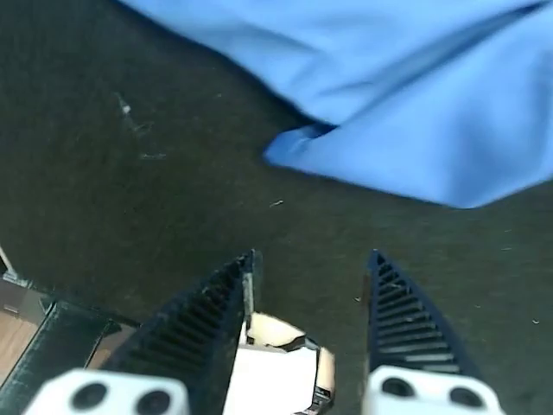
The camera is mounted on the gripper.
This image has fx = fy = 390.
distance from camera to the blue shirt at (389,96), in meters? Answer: approx. 0.162 m
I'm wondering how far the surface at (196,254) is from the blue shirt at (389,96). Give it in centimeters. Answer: approx. 13.3 cm
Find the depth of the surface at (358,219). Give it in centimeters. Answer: approx. 20.1 cm
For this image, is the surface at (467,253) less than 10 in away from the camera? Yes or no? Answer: yes
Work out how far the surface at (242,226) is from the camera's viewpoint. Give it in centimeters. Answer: approx. 21.0 cm
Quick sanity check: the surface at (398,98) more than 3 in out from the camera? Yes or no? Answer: yes
